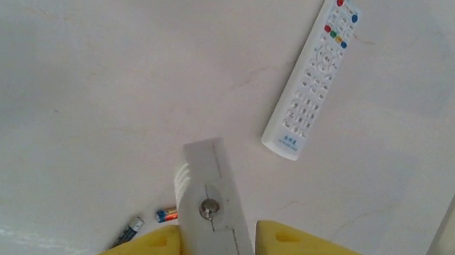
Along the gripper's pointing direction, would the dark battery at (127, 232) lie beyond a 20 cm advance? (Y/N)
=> N
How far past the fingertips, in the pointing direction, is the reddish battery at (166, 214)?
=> 16.1 cm
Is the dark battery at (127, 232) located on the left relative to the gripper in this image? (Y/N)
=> Y
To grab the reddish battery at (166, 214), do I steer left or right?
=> left
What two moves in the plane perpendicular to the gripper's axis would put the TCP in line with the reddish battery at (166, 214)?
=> left by 4.9 cm, down by 13.8 cm
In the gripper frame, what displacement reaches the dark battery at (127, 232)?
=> left by 8.0 cm, down by 14.0 cm, forward by 14.1 cm
